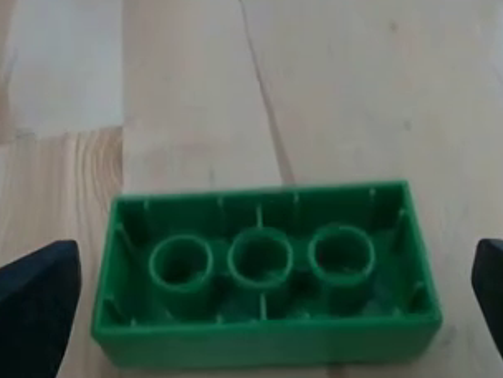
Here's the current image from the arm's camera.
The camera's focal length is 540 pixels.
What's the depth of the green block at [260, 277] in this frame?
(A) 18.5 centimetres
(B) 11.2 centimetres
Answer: B
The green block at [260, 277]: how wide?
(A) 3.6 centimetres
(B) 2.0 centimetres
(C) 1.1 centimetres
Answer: A
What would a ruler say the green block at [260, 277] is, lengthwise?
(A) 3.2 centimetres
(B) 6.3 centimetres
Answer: B
